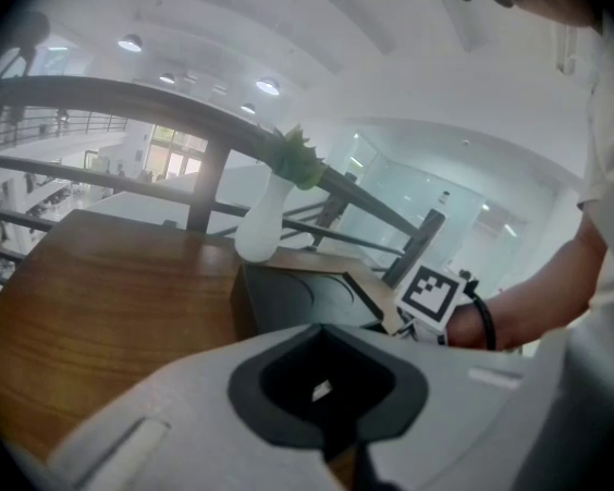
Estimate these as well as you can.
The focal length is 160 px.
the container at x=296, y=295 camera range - 25.9 centimetres
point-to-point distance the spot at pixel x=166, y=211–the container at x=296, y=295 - 205.2 centimetres
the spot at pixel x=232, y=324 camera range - 23.3 centimetres
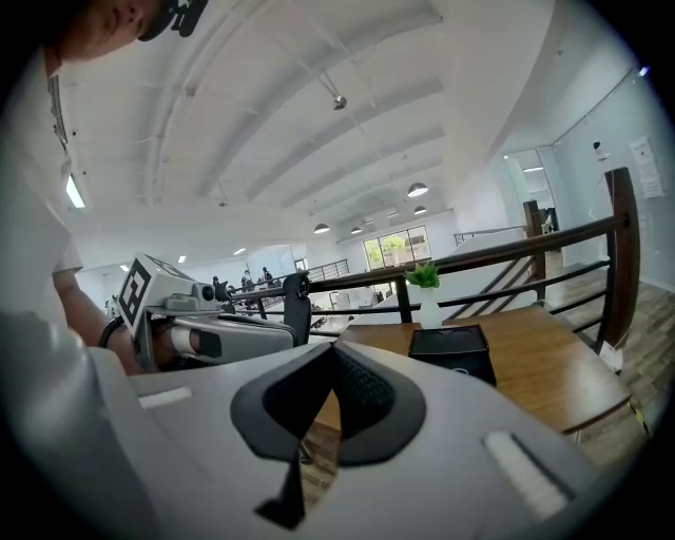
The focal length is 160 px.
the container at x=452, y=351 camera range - 39.4 centimetres
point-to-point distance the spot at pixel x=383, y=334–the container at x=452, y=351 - 39.2 centimetres
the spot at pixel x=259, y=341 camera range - 11.2 centimetres
